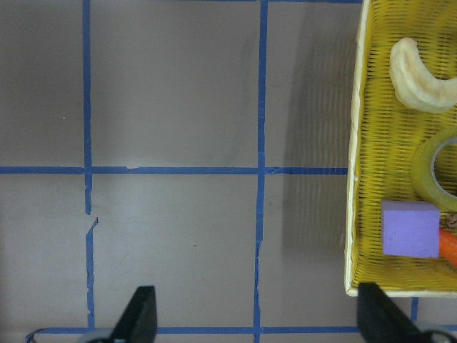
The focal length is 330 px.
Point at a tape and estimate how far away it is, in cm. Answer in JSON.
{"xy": [425, 185], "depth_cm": 41.9}
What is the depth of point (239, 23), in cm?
45.2
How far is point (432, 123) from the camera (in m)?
0.464
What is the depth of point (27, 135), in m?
0.461
